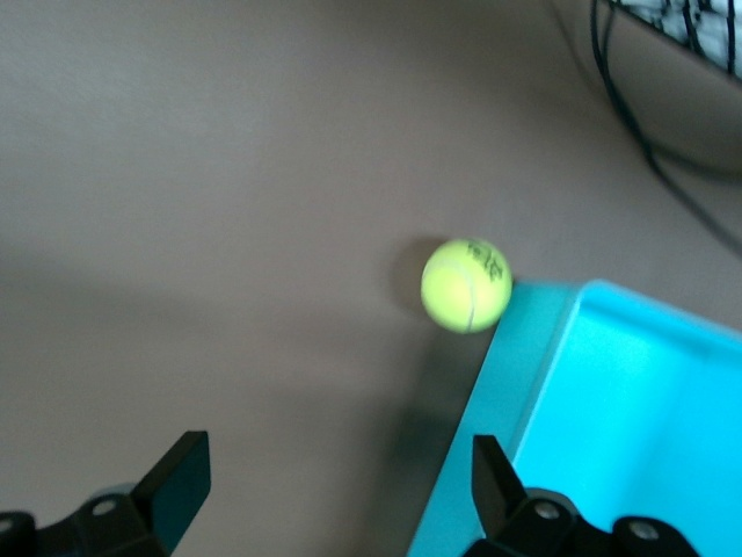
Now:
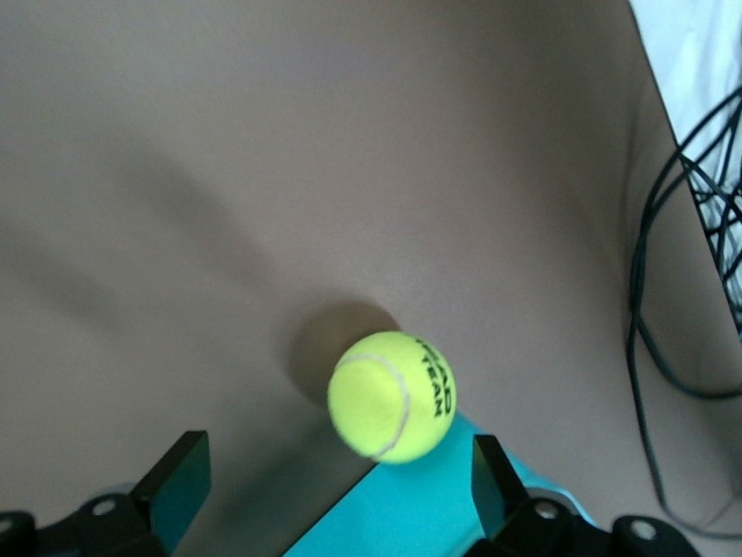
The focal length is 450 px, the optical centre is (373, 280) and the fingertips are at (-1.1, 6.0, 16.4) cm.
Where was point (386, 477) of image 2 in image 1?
[496, 342]
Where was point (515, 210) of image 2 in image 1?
[491, 121]
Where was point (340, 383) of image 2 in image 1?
[426, 292]
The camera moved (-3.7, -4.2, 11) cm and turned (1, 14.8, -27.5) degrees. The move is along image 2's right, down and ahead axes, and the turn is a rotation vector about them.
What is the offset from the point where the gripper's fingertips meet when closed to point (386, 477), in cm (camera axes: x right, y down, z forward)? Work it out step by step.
Same point in image 1: (496, 342)
Lens distortion: small
Without the rotation = (496, 342) rotated by (-1, -14.8, 27.5) degrees = (338, 370)
Shift in y = 370 - 477 = -107 px
Pixels from centre = 370 - 280 = 90 px
Depth = (focal length × move down - pixels from centre × move ahead) / shift = (450 × (-4.2) - 90 × 11) / (-107) = (-1890 - 990) / (-107) = -2880 / (-107) = 26.9 cm
Right of the camera = (x - centre x) × depth / focal length = (386 - 373) × 26.9 / 450 = 0.8 cm
Down from the camera = (y - centre y) × depth / focal length = (477 - 280) × 26.9 / 450 = 11.8 cm
Offset = (right, down, depth) - fingertips = (0.8, 11.8, 26.9) - (-1.1, 6.0, 16.4) = (1.9, 5.8, 10.5) cm
Would closing now pinch that exact spot? no
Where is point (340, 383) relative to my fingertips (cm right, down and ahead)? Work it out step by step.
Same point in image 1: (426, 292)
Lens distortion: small
Without the rotation = (426, 292) rotated by (-1, -14.8, 27.5) degrees = (300, 295)
Shift in y = 295 - 383 = -88 px
Pixels from centre = 295 - 280 = 15 px
Depth = (focal length × move down - pixels from centre × move ahead) / shift = (450 × (-4.2) - 15 × 11) / (-88) = (-1890 - 165) / (-88) = -2055 / (-88) = 23.4 cm
Right of the camera = (x - centre x) × depth / focal length = (340 - 373) × 23.4 / 450 = -1.7 cm
Down from the camera = (y - centre y) × depth / focal length = (383 - 280) × 23.4 / 450 = 5.4 cm
Offset = (right, down, depth) - fingertips = (-1.7, 5.4, 23.4) - (-1.1, 6.0, 16.4) = (-0.6, -0.6, 7.0) cm
Would closing now pinch that exact spot? no
